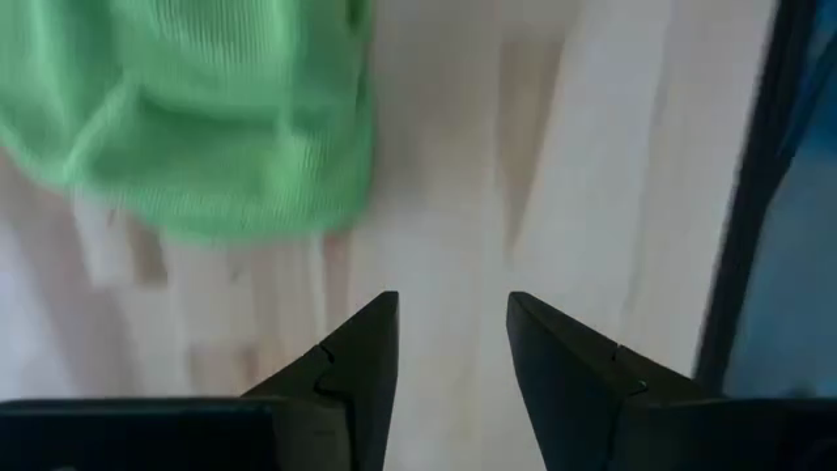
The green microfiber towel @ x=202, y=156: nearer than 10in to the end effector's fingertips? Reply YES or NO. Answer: YES
